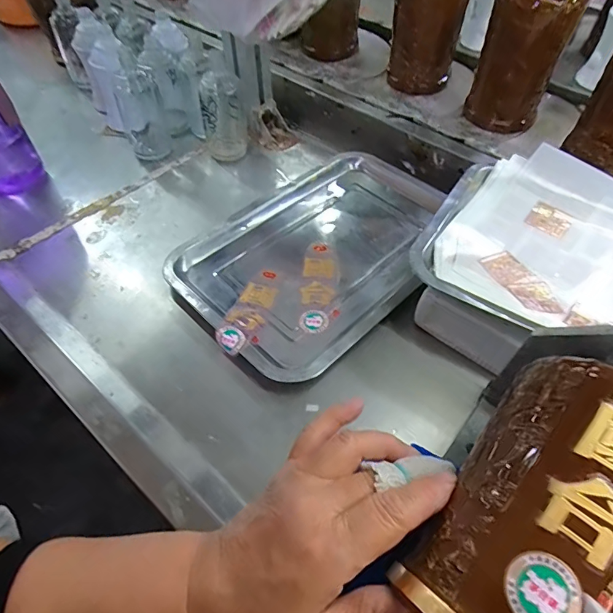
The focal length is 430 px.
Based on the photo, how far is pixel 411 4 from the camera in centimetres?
53.4

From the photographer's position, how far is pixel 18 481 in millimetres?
878

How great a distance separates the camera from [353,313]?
401 mm

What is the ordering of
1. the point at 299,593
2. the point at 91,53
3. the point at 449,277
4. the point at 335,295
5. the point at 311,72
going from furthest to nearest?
the point at 311,72, the point at 91,53, the point at 335,295, the point at 449,277, the point at 299,593

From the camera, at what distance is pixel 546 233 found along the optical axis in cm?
40.7

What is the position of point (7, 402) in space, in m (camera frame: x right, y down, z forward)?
(-0.660, 0.212, 0.945)

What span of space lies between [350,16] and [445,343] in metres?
0.509

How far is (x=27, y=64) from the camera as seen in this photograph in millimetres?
728

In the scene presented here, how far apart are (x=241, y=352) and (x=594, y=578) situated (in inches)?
10.60

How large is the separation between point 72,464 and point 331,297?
0.800 meters

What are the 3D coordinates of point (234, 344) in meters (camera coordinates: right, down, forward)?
(-0.062, 0.033, 0.369)

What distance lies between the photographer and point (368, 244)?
1.532 feet

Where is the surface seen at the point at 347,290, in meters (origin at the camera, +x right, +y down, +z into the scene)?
(0.041, -0.015, 0.424)

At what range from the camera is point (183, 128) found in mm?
578

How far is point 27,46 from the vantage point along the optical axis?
0.706 metres

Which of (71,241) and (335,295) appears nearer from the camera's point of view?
(335,295)

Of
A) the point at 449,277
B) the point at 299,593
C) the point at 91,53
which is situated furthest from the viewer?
the point at 91,53

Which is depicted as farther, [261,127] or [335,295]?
[261,127]

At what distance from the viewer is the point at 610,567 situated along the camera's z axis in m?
0.172

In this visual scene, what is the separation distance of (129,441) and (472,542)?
263 millimetres

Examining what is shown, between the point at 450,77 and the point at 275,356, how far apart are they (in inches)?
20.65

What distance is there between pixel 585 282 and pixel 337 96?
0.398 metres

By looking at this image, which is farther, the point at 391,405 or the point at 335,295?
the point at 335,295
